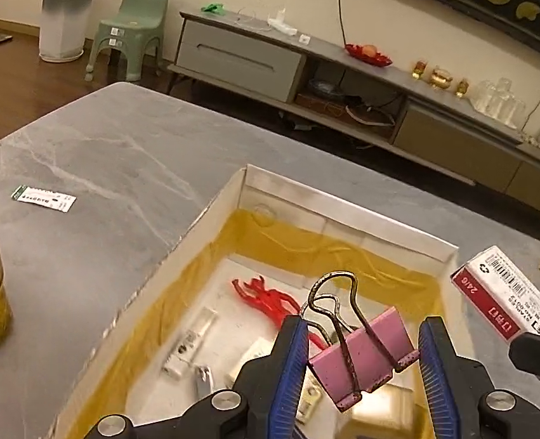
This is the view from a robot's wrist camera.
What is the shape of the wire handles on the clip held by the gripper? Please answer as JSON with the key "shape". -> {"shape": "loop"}
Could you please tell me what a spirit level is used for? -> A spirit level is used to check whether a surface is perfectly horizontal or vertical.
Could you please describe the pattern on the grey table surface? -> It has a marble-like pattern with thin, pale veins running across the grey.
Tell which is farther away: the spot at [44, 195] or the nail clipper at [204, 376]. Answer in a sentence. -> Given the spot at [44, 195] and the nail clipper at [204, 376], the farther one from the lens is the spot at [44, 195].
Check: the tabletop at [109, 151] nearer than 100 cm to camera? True or false? -> True.
What's the distance from my viewpoint to the pink binder clip at [361, 357]? Answer in a sentence. -> The pink binder clip at [361, 357] sits 10.8 cm from the camera.
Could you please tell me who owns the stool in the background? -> I'm sorry, but the photo can't show who owns the stool.
